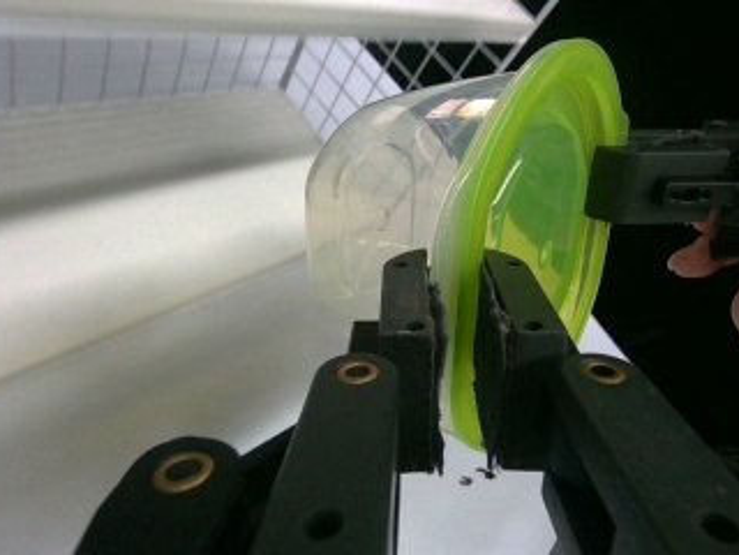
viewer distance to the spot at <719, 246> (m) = 0.192
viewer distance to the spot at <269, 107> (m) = 0.423
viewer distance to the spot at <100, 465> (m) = 0.243
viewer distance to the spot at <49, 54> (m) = 0.345
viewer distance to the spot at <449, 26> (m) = 0.230
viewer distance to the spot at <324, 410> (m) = 0.062
